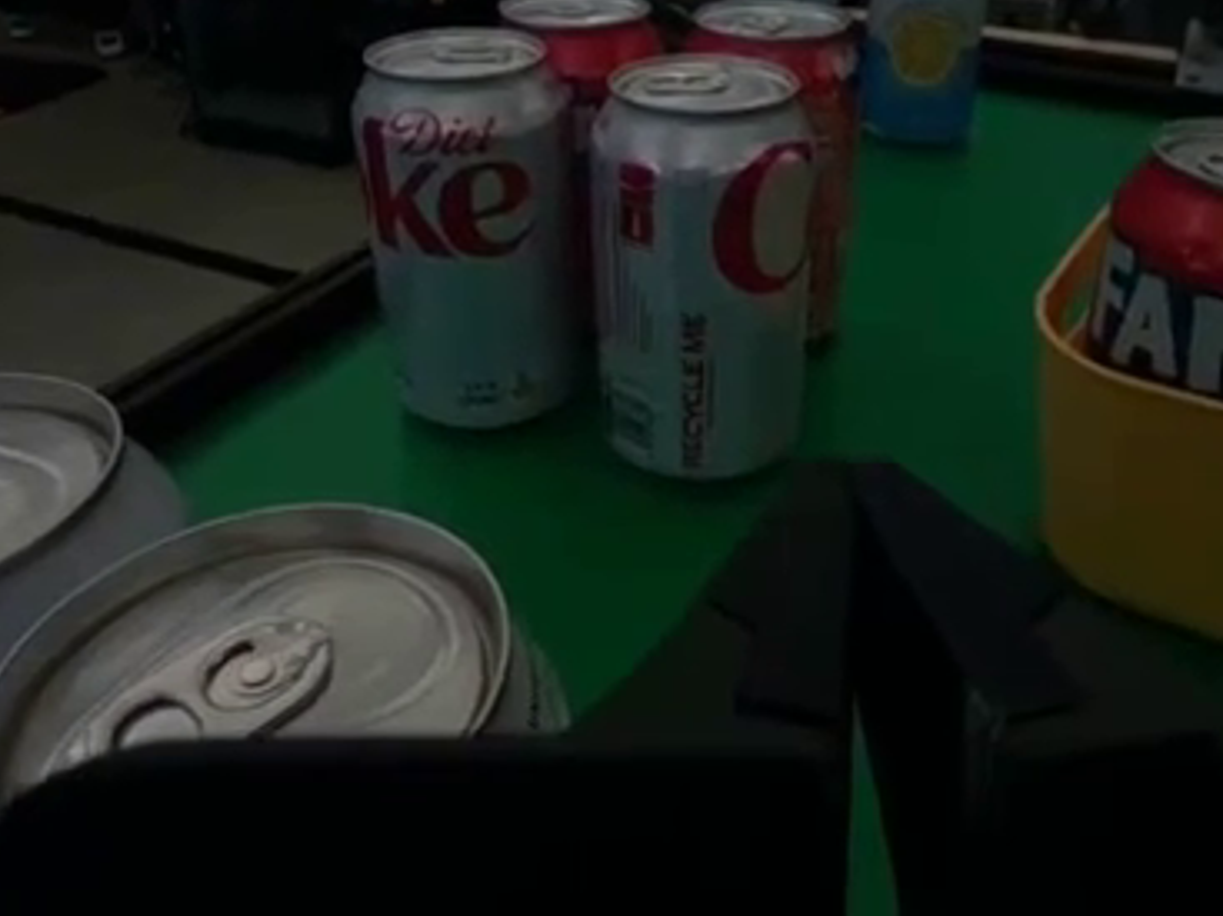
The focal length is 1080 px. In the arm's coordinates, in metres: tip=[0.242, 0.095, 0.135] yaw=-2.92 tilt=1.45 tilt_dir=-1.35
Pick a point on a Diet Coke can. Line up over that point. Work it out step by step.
Diet Coke can: pixel (698, 134)
Going straight down, the gripper lands at: (833, 661)
Offset right in the picture ≈ -0.024 m
Offset up in the picture ≈ 0.194 m
Picture right, in the arm's axes = (cos(yaw), sin(yaw)) = (cos(-2.92), sin(-2.92)) = (-0.976, -0.220)
Picture up, in the arm's axes = (-sin(yaw), cos(yaw)) = (0.220, -0.976)
Move = offset right × picture right + offset up × picture up = -0.024 × (-0.976, -0.220) + 0.194 × (0.220, -0.976) = (0.066, -0.184) m
New position = tip + move = (0.242, 0.095) + (0.066, -0.184) = (0.308, -0.089) m
Length of the move = √(0.066² + (-0.184)²) = 0.195 m
Lined up to begin with (within 0.02 m)? 0.195 ≥ 0.02, so no
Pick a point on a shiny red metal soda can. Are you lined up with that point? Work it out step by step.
Shiny red metal soda can: pixel (781, 31)
Going straight down, the gripper lands at: (833, 661)
Offset right in the picture ≈ 0.000 m
Offset up in the picture ≈ 0.280 m
Picture right, in the arm's axes = (cos(yaw), sin(yaw)) = (cos(-2.92), sin(-2.92)) = (-0.976, -0.220)
Picture up, in the arm's axes = (-sin(yaw), cos(yaw)) = (0.220, -0.976)
Move = offset right × picture right + offset up × picture up = 0.000 × (-0.976, -0.220) + 0.280 × (0.220, -0.976) = (0.062, -0.273) m
New position = tip + move = (0.242, 0.095) + (0.062, -0.273) = (0.304, -0.178) m
Length of the move = √(0.062² + (-0.273)²) = 0.280 m
Lined up (within 0.02 m)? 0.280 ≥ 0.02, so no
